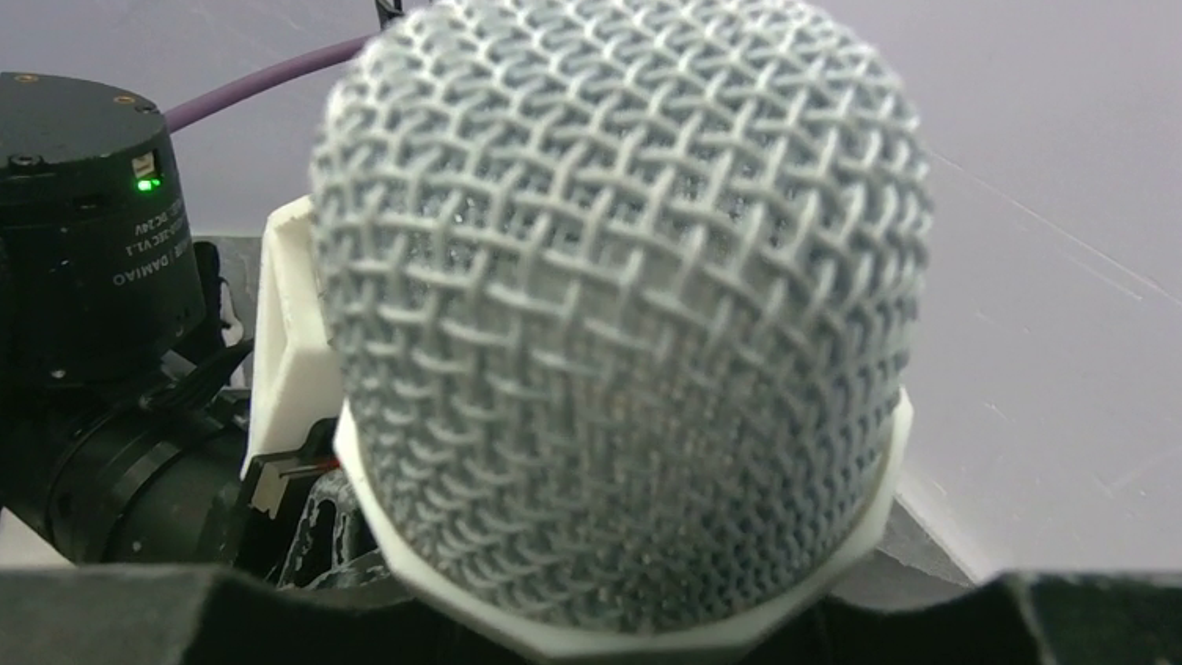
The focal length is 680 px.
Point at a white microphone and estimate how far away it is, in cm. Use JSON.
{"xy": [620, 165], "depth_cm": 4.9}
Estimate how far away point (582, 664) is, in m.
0.063
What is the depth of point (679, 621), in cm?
6.2
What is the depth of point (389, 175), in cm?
5.2
